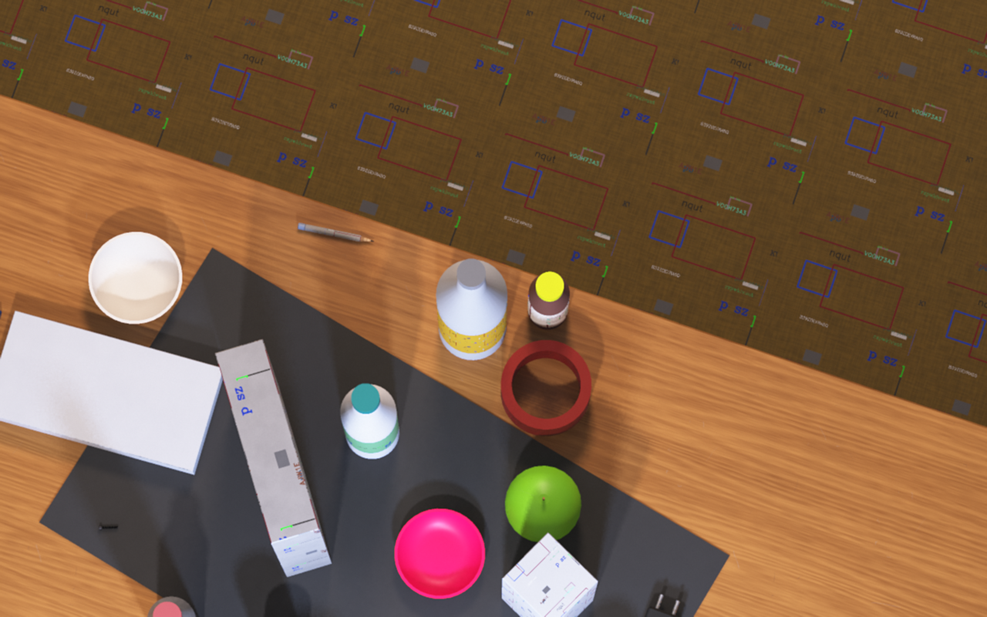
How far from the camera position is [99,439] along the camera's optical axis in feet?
13.011

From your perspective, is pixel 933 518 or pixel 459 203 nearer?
pixel 933 518

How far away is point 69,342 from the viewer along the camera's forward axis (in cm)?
398.6

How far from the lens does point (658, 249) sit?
4927mm

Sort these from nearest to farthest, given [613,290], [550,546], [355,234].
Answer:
[550,546], [355,234], [613,290]

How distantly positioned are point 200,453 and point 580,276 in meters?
1.056

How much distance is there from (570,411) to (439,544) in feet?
0.677

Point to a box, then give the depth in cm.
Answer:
[548, 583], 377.3 cm

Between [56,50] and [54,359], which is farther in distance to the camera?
[56,50]

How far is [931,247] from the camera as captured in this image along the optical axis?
4.928 m

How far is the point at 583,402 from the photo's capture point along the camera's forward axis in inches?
155.63

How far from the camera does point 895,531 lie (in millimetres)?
3975

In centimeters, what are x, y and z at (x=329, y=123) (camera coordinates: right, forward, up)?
(-22.6, 496.0, 25.5)

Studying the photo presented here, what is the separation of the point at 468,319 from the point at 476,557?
0.975 ft

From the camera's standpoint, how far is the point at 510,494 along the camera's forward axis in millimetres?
3922

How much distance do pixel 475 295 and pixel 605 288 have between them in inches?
45.80

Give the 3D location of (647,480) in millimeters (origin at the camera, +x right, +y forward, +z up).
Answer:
(170, 3985, -190)

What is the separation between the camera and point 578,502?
392.4 centimetres
